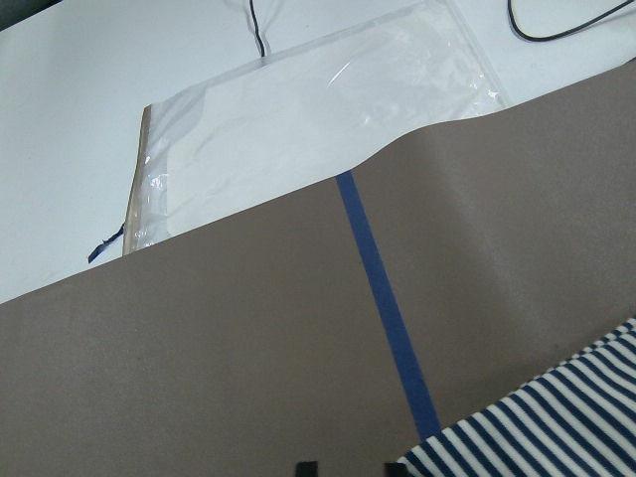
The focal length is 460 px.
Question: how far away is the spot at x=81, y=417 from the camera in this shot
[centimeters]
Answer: 29.6 centimetres

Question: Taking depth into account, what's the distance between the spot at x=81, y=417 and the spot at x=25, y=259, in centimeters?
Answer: 31.3 centimetres

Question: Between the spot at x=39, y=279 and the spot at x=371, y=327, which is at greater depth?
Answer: the spot at x=39, y=279

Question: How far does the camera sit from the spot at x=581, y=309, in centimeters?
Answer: 23.8 centimetres

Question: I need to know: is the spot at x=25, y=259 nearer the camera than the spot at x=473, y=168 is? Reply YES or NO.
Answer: NO

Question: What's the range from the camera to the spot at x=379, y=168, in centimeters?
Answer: 31.6 centimetres

